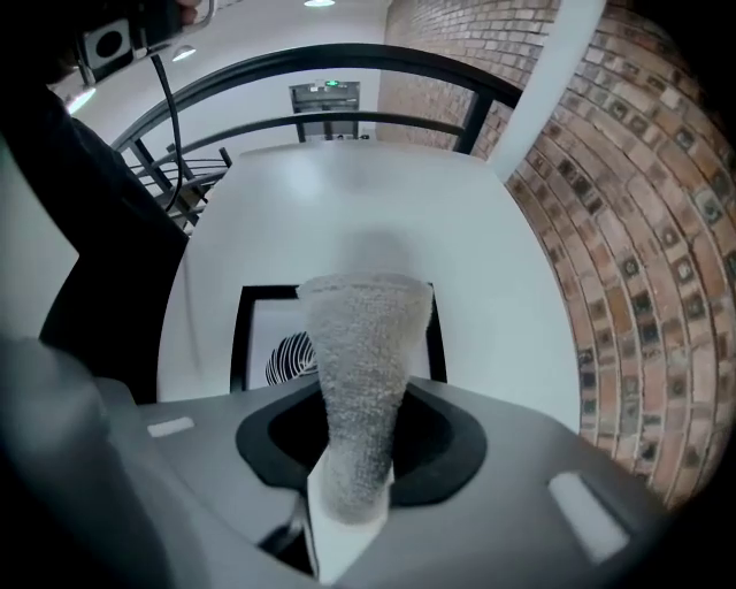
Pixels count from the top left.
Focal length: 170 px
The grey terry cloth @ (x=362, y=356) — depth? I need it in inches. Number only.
3.0
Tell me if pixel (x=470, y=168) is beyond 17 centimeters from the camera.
Yes.
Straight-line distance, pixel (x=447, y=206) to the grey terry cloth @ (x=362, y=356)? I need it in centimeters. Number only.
28.4
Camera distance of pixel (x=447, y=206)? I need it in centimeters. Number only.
25.8
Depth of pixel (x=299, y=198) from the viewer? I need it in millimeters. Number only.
245
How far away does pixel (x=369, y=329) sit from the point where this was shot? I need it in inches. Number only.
3.1
